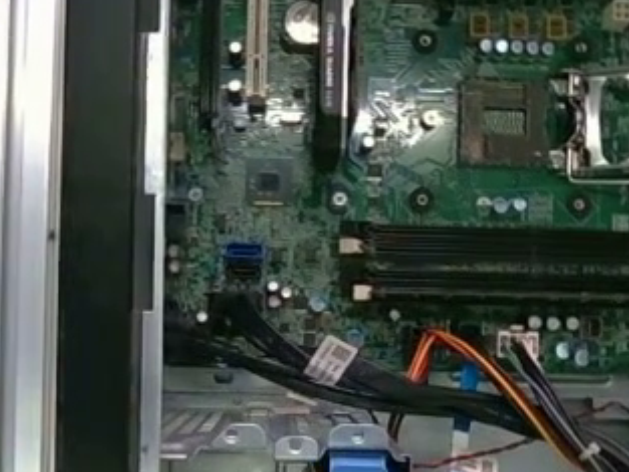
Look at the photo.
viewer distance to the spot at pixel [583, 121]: 15.0 inches
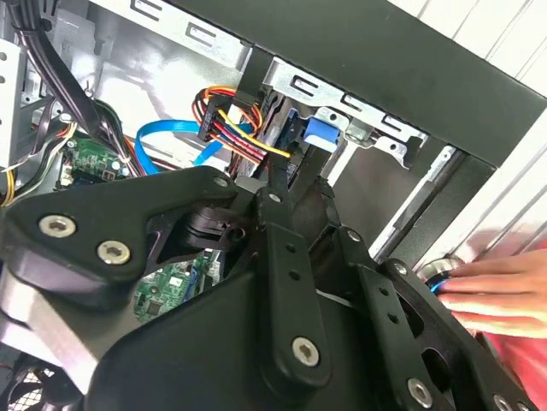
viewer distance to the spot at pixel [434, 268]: 16.4 inches
